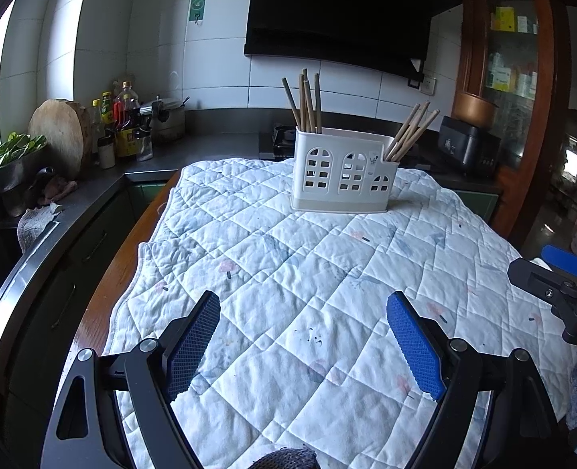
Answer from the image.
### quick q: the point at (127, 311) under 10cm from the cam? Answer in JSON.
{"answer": false}

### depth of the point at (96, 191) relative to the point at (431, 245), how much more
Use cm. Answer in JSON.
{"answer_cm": 14.4}

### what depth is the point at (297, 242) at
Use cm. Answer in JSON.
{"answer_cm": 36.7}

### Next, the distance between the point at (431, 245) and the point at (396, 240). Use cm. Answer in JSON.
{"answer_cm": 7.3}

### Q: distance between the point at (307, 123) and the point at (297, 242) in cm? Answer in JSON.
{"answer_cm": 18.7}

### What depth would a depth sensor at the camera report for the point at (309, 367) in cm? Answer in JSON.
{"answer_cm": 20.6}

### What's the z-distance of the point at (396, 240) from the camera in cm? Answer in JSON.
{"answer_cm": 38.7}

